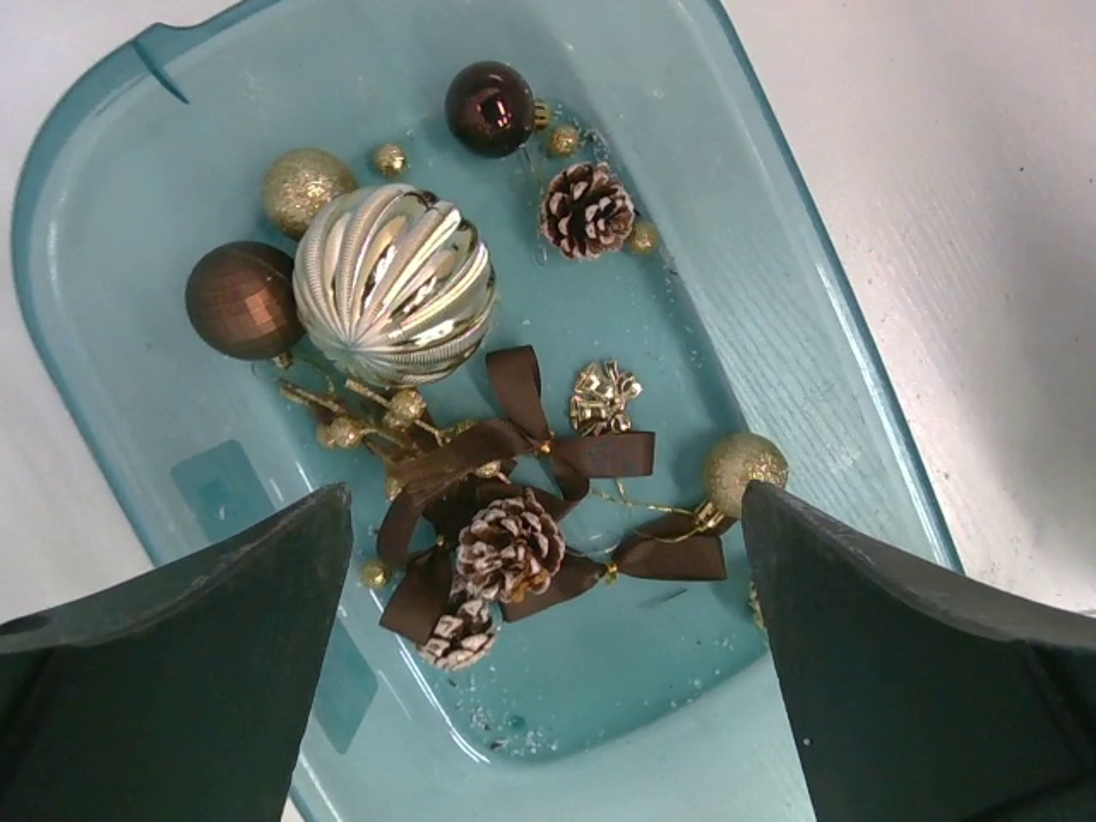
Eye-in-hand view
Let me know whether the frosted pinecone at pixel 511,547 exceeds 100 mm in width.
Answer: No
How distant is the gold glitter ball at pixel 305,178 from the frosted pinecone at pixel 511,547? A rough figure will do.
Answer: 166 mm
